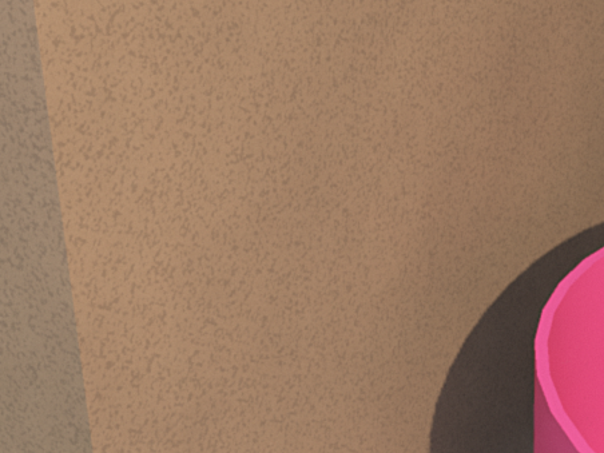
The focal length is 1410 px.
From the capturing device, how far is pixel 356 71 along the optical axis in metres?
0.306

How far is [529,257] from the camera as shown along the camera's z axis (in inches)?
16.13

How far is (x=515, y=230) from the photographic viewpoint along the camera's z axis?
0.396 meters

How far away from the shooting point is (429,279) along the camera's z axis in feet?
1.182

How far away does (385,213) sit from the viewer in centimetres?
33.3

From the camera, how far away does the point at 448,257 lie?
0.366 metres
